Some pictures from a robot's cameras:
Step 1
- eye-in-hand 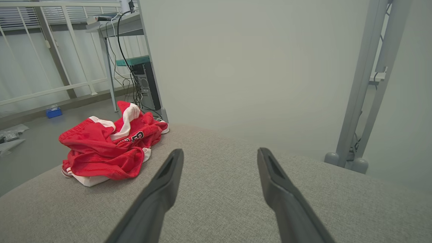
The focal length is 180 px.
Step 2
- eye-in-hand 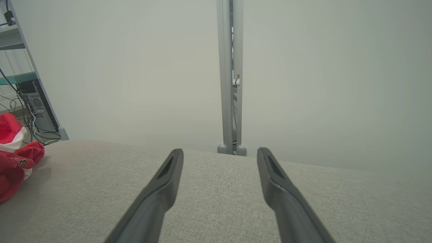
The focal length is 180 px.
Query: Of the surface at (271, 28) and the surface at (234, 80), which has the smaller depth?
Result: the surface at (271, 28)
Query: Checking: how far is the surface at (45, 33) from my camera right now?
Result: approximately 79.3 cm
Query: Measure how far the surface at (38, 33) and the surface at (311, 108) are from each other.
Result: approximately 115.5 cm
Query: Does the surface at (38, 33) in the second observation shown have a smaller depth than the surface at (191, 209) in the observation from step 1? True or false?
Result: false
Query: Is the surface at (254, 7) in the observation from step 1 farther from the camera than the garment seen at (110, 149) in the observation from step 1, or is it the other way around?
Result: the surface at (254, 7) in the observation from step 1
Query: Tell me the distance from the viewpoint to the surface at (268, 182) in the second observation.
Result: approximately 8.2 cm
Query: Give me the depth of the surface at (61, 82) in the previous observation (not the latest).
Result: approximately 213.6 cm
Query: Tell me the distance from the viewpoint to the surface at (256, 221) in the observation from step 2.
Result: approximately 23.1 cm
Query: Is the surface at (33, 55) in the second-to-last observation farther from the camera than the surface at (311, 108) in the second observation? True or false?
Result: true
